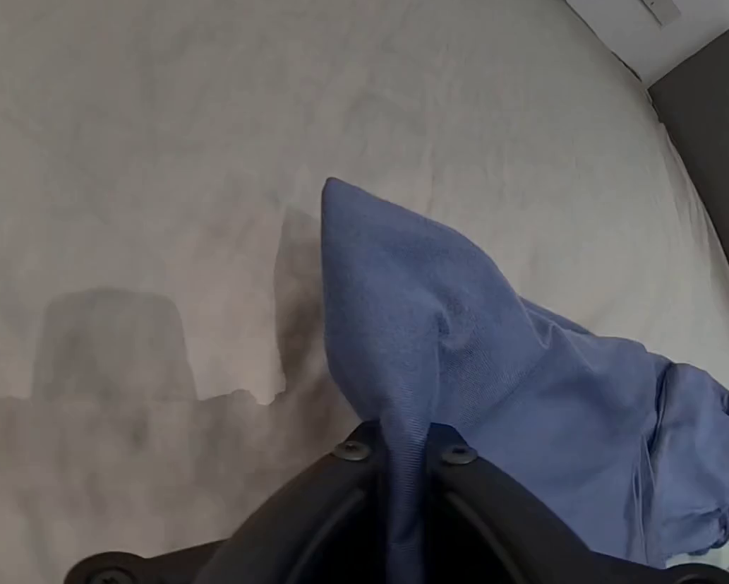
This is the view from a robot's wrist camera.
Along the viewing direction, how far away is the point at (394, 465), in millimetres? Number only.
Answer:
96
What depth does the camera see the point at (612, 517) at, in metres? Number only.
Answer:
0.179
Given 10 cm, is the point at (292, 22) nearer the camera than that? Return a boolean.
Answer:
False
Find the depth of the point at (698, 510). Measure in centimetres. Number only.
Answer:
20.6
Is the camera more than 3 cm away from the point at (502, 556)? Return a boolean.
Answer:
True
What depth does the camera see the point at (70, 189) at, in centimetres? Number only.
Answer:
12.2
